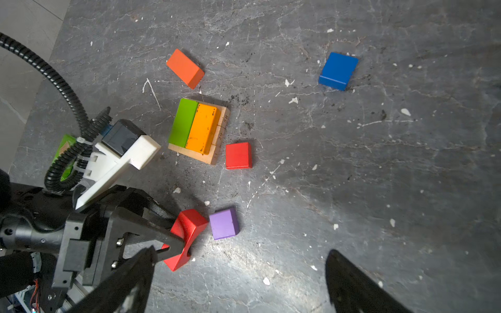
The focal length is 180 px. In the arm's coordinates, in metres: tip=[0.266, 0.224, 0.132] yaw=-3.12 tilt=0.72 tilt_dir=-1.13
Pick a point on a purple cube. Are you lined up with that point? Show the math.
Purple cube: pixel (224, 223)
Going straight down, the gripper lands at: (272, 221)
Error right in the image ≈ -0.056 m
Error up in the image ≈ -0.004 m
Image right, in the arm's axes = (cos(yaw), sin(yaw)) = (cos(-3.12), sin(-3.12)) = (-1.000, -0.022)
Image up, in the arm's axes = (-sin(yaw), cos(yaw)) = (0.022, -1.000)
Move = error right × image right + error up × image up = -0.056 × (-1.000, -0.022) + (-0.004) × (0.022, -1.000) = (0.056, 0.005) m
Goal = tip + move = (0.266, 0.224) + (0.056, 0.005) = (0.322, 0.229) m
Length of the move = √(0.056² + 0.005²) = 0.056 m
Lined up (within 0.02 m)? 0.056 ≥ 0.02, so no
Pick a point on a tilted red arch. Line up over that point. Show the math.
Tilted red arch: pixel (190, 227)
Going straight down, the gripper lands at: (272, 221)
Error right in the image ≈ -0.094 m
Error up in the image ≈ -0.007 m
Image right, in the arm's axes = (cos(yaw), sin(yaw)) = (cos(-3.12), sin(-3.12)) = (-1.000, -0.022)
Image up, in the arm's axes = (-sin(yaw), cos(yaw)) = (0.022, -1.000)
Move = error right × image right + error up × image up = -0.094 × (-1.000, -0.022) + (-0.007) × (0.022, -1.000) = (0.094, 0.009) m
Goal = tip + move = (0.266, 0.224) + (0.094, 0.009) = (0.360, 0.233) m
Length of the move = √(0.094² + 0.009²) = 0.094 m
Already lined up (within 0.02 m)? 0.094 ≥ 0.02, so no
